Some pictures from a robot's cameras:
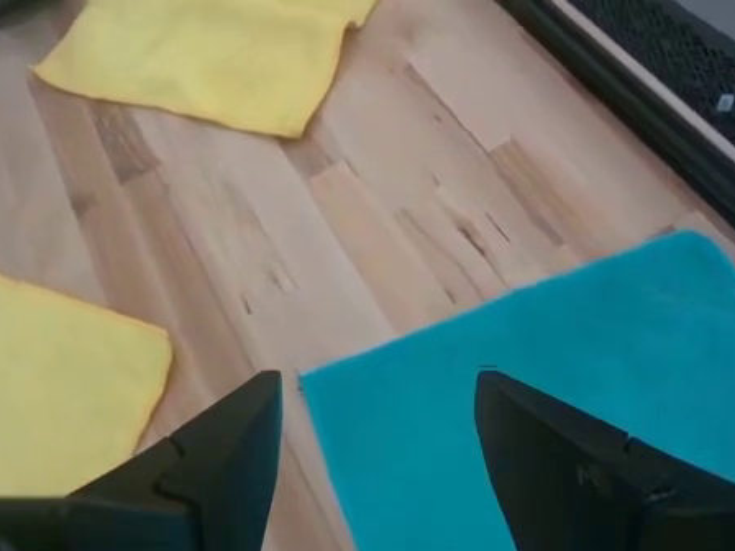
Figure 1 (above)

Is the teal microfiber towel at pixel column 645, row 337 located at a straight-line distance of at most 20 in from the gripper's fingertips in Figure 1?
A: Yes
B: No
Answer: A
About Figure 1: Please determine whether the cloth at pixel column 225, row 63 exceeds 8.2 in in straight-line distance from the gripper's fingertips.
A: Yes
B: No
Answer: A
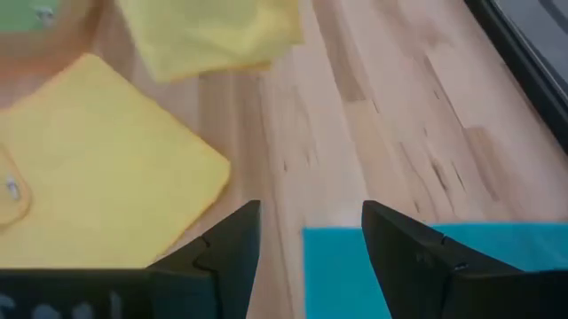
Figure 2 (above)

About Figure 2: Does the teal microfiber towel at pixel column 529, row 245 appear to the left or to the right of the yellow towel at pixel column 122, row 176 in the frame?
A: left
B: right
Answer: B
